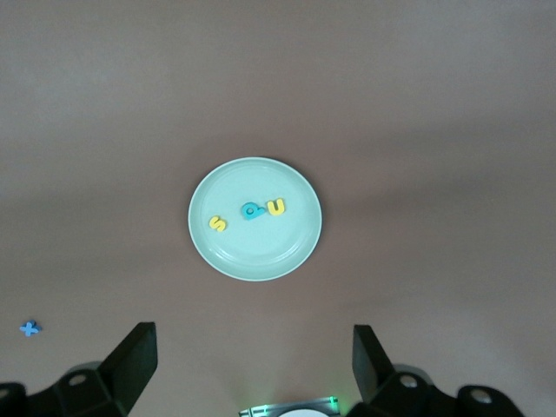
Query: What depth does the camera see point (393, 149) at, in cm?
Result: approx. 49.3 cm
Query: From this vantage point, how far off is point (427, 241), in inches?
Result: approx. 21.4 in
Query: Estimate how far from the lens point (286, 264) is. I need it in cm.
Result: approx. 53.4 cm
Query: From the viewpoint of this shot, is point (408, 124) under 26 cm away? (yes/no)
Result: no
